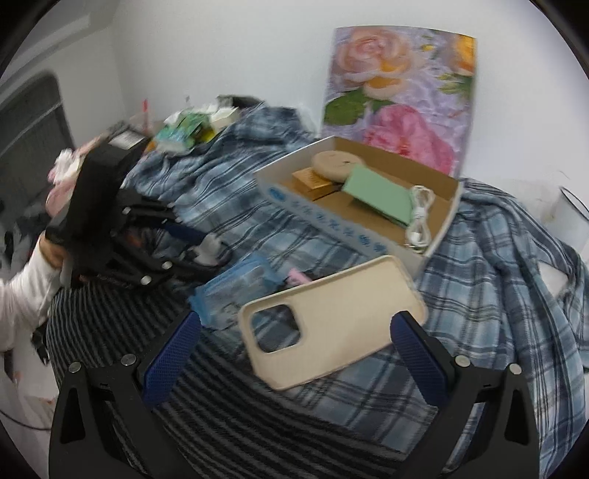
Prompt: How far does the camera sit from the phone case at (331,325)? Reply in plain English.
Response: I'd say 6.6 inches.

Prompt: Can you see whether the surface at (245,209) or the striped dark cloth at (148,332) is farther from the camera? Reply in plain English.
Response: It would be the surface at (245,209).

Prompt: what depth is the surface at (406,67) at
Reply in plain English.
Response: 10.7 inches from the camera.

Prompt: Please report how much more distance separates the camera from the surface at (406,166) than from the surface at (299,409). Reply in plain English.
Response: Close to 7.6 inches.

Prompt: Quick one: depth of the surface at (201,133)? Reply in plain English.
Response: Around 20.3 inches.

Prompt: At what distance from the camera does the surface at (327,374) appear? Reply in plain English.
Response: The depth is 5.7 inches.

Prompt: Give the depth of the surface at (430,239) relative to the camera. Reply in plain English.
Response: I'd estimate 8.6 inches.

